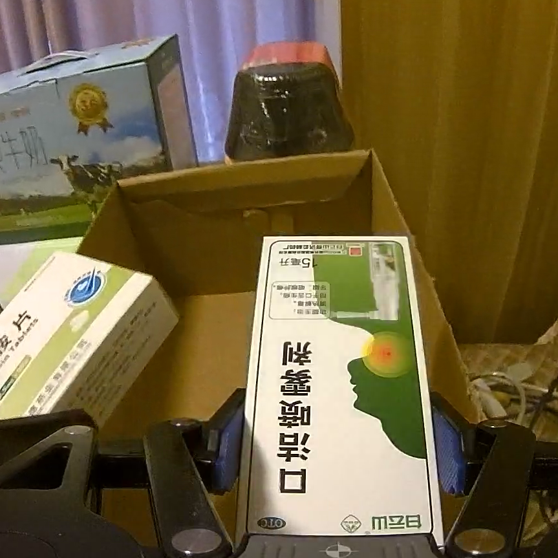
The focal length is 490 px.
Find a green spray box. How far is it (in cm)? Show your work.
Pixel: (343, 382)
Opposite edges: (246, 389), (428, 388)
Apparent size = √((428 - 246)² + (389 - 388)²) = 182 px
Actual size ≈ 4.9 cm
Depth = focal length × actual size / apparent size = 490 × 4.9 / 182 = 13.2 cm
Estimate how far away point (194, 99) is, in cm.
134.6
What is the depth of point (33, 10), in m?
1.065
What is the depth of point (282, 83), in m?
0.405
